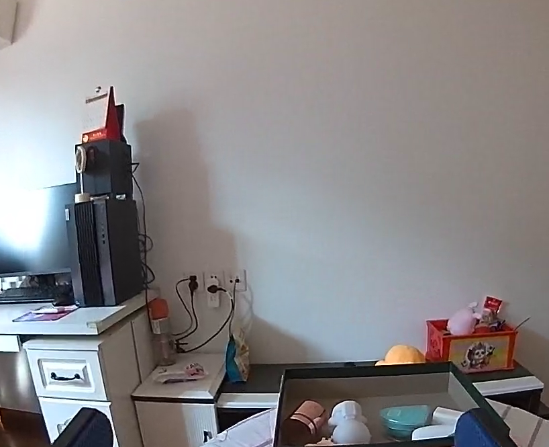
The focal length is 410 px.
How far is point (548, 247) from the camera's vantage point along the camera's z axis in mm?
1542

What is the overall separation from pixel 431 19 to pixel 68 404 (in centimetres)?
206.4

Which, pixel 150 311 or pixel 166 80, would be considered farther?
pixel 166 80

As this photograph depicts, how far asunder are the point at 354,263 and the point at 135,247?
0.853 m

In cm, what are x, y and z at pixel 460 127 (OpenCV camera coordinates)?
(76.3, -42.4, 157.6)

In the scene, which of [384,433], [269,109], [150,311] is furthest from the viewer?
[269,109]

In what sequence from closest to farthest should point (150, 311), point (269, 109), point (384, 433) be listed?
point (384, 433), point (150, 311), point (269, 109)

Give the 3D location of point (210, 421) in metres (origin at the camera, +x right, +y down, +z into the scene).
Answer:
(-0.216, 0.644, 1.241)

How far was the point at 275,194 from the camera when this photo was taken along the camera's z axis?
1.621 m

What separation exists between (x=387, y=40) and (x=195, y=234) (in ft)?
3.756

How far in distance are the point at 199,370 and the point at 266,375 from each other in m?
0.270

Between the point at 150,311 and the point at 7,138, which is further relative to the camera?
the point at 7,138

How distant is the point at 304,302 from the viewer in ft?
5.280

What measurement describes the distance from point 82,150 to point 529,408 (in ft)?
6.141

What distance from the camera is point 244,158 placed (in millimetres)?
1631

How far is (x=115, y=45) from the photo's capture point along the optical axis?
1.680m

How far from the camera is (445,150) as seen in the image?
5.182 ft

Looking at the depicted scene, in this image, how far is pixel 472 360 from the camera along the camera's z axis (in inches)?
53.35

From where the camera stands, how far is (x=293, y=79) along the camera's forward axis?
162.3 centimetres

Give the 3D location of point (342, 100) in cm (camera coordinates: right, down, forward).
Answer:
(26.9, -50.2, 160.9)

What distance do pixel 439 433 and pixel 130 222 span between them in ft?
4.406

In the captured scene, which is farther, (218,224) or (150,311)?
(218,224)

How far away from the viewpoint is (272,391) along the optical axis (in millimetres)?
1344
